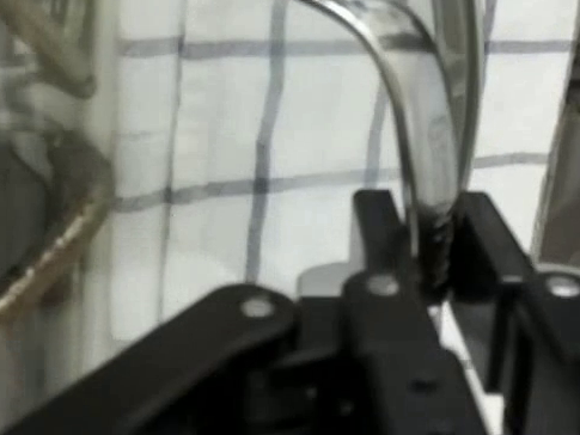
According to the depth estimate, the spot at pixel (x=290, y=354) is 11.9 centimetres from the camera.
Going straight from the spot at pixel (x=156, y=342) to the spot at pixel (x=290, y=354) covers 1.8 centimetres.
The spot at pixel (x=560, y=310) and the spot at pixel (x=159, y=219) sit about 11.5 centimetres from each other.
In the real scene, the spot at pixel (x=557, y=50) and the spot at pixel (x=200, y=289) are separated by 14.2 centimetres, point to point.
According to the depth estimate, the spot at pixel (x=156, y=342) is 11.3 centimetres from the camera.
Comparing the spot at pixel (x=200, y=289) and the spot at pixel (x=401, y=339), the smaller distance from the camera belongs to the spot at pixel (x=401, y=339).
